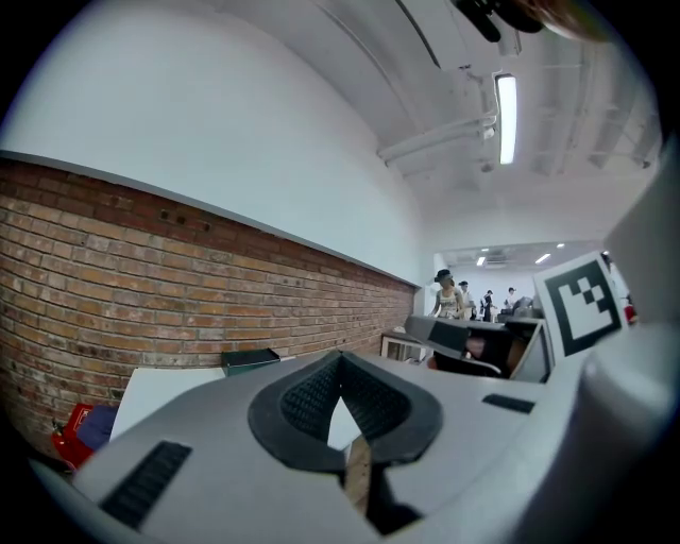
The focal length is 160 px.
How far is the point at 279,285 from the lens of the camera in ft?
2.87

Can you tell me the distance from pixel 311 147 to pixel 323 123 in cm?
34.8

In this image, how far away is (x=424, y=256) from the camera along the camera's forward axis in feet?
9.66

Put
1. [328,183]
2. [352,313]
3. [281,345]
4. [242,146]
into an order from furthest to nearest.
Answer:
[352,313]
[328,183]
[281,345]
[242,146]

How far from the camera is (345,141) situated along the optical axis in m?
1.19

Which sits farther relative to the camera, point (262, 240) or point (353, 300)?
point (353, 300)

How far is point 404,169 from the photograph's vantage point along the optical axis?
227.9cm

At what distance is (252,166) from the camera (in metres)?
0.61

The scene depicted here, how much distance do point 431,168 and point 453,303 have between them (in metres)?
2.16

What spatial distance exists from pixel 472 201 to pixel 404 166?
5.569ft

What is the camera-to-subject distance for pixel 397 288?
7.310 ft

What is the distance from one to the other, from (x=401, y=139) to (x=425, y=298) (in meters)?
2.63

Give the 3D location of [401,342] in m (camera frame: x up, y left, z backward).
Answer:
(-0.790, -0.678, -1.646)

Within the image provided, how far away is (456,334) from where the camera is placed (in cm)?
11.6

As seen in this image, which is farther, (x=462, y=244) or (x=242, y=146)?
(x=462, y=244)

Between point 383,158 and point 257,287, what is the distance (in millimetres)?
2057

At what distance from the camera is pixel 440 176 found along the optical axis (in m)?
2.33

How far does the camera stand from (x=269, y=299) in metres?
0.82

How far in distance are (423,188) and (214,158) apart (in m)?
3.27

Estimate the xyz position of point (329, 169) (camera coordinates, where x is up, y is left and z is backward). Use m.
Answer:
(0.724, 0.074, -1.016)

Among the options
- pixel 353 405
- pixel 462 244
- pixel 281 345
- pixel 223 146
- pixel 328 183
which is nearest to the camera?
pixel 353 405

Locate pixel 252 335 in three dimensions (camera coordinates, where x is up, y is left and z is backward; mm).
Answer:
(-323, 449, -729)

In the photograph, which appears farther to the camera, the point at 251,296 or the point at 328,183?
the point at 328,183
